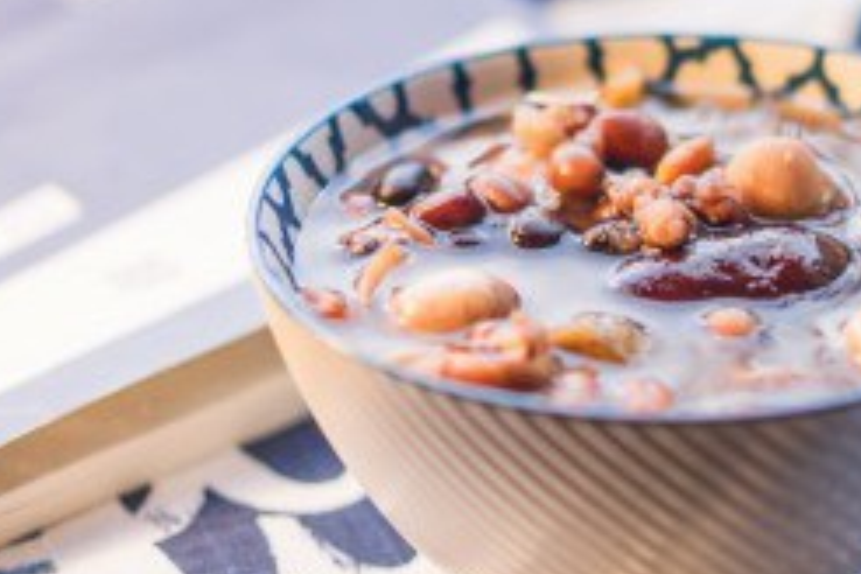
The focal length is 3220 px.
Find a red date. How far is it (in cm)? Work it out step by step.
Pixel: (740, 267)
Opposite edges: (614, 281), (852, 257)
Span in pixels = sqrt((852 - 614)^2 + (281 - 257)^2) = 239 px
Real span ≈ 3.3 cm
Distance from the camera = focal length * real span / span in pixels = 3220 * 3.3 / 239 = 44.5 cm
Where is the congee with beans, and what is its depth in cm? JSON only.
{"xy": [659, 250], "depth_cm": 44.8}
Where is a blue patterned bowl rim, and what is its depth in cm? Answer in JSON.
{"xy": [691, 418], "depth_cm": 39.9}
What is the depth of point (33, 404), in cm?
47.8
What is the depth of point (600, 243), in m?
0.450
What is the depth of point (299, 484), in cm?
49.3
